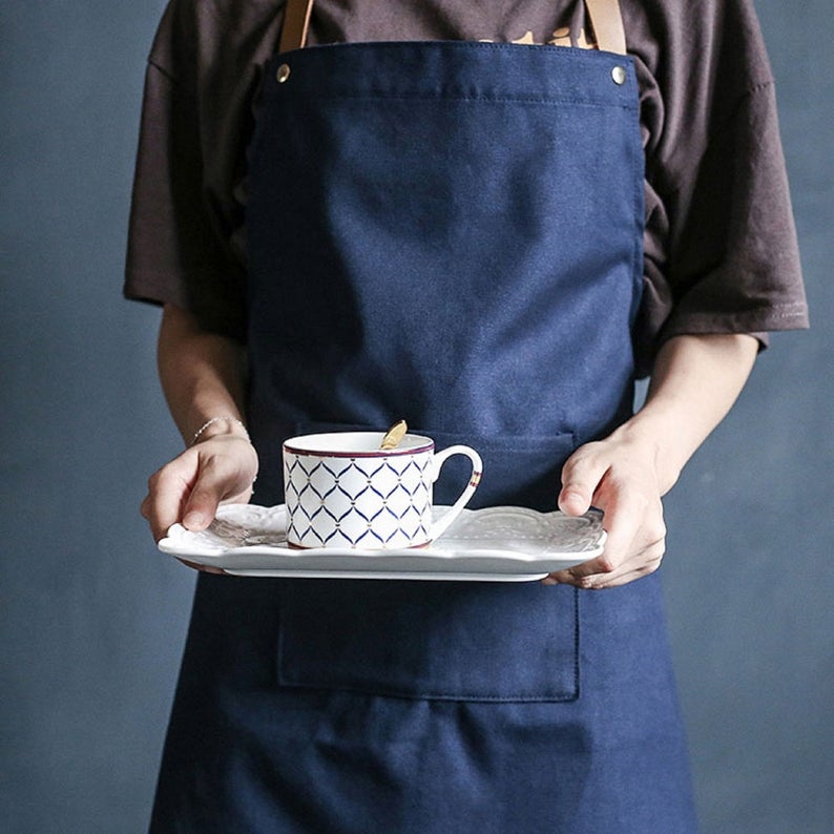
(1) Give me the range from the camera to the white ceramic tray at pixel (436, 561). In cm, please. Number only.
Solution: 103.6
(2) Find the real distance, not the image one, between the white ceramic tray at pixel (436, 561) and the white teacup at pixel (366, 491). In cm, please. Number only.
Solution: 8.0
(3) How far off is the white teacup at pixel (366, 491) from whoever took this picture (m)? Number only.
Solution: 1.093
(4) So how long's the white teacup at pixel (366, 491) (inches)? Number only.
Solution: 4.5
